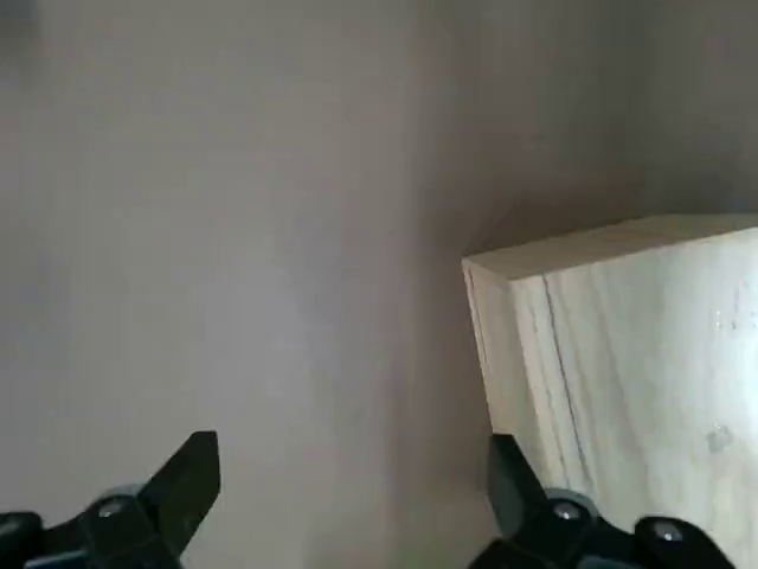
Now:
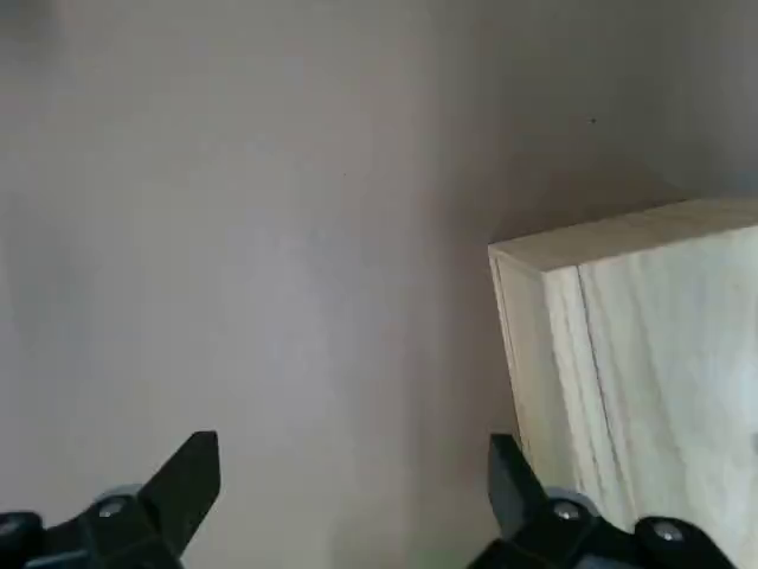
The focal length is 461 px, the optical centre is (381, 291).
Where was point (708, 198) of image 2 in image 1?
[666, 214]
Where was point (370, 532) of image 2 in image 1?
[347, 542]
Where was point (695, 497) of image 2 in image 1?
[656, 494]
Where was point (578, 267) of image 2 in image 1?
[544, 276]
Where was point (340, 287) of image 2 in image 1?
[318, 298]
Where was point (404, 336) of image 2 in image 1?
[381, 345]
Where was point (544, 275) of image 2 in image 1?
[512, 284]
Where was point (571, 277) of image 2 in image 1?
[538, 286]
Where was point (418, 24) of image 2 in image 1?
[394, 46]
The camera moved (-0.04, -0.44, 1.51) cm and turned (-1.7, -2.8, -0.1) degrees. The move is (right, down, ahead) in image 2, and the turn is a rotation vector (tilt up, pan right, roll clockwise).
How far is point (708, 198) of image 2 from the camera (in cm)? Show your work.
Same point in image 1: (666, 214)
Lens distortion: small
With the camera's turn undone = (666, 214) rotated by (1.7, 2.8, 0.1) degrees = (700, 198)
Disparity in x = 700 - 708 = -8 px, too small to triangulate
Depth by eye ≈ 54.0 cm
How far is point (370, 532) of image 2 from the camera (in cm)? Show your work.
Same point in image 1: (347, 542)
Lens distortion: small
With the camera's turn undone = (347, 542) rotated by (1.7, 2.8, 0.1) degrees = (370, 524)
Disparity in y = 524 - 532 = -8 px, too small to triangulate
Depth by eye ≈ 63.9 cm
